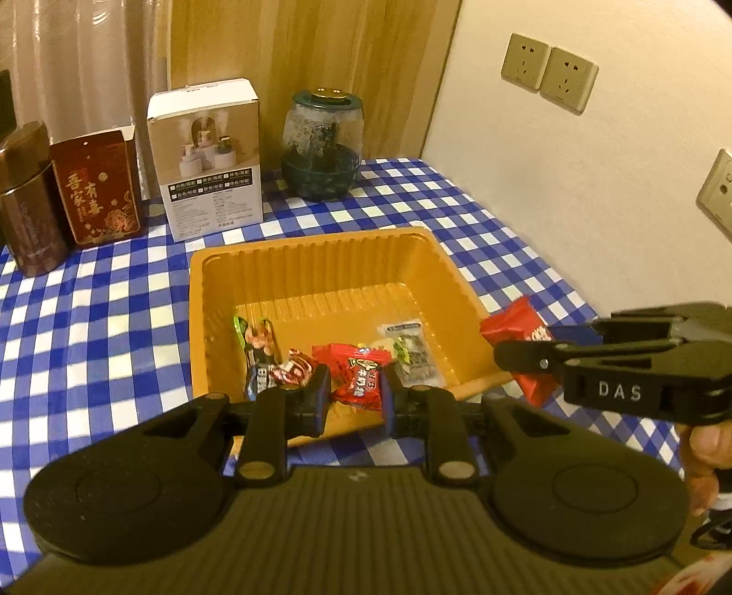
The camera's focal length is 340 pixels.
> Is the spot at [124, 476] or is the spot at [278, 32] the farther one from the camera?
The spot at [278, 32]
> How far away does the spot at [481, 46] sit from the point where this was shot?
0.49 meters
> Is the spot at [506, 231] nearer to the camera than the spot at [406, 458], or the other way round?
The spot at [406, 458]
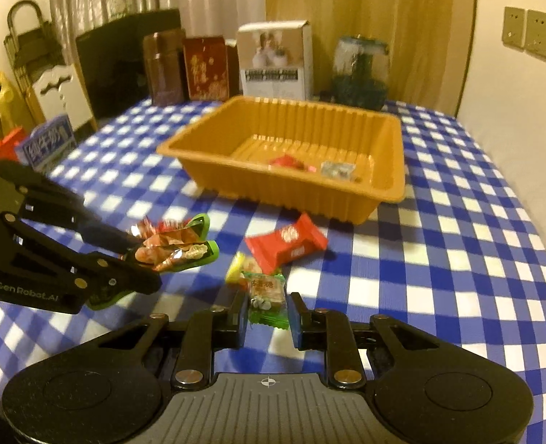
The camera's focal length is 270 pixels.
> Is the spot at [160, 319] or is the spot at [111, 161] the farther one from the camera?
The spot at [111, 161]
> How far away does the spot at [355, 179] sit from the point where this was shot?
0.35 meters
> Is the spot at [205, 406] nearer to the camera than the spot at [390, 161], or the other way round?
The spot at [205, 406]
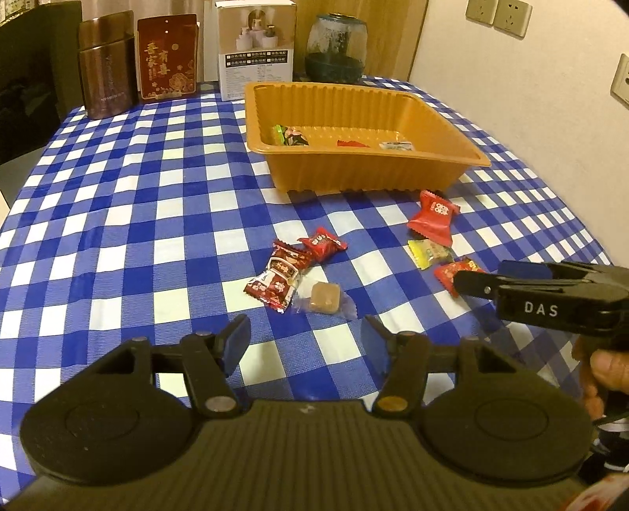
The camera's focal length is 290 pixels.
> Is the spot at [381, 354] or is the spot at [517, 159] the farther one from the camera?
The spot at [517, 159]
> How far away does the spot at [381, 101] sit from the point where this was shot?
0.41 meters
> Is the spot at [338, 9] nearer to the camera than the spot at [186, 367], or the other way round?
The spot at [186, 367]
